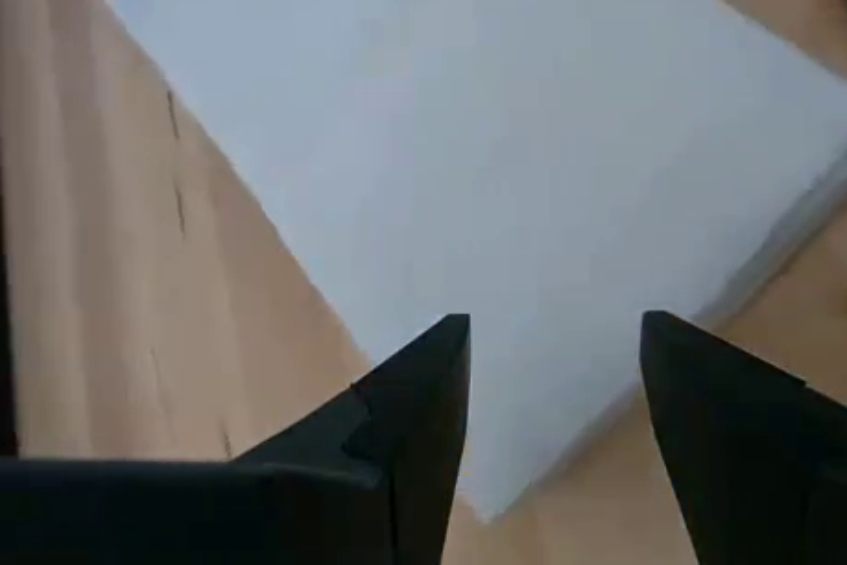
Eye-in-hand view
Along the gripper's pointing direction, the white napkin at (541, 152) lies ahead of the fingertips by 6.0 centimetres.
Lining up the fingers on the white napkin at (541, 152) means moving them 0.1 centimetres to the left and 2.3 centimetres up.
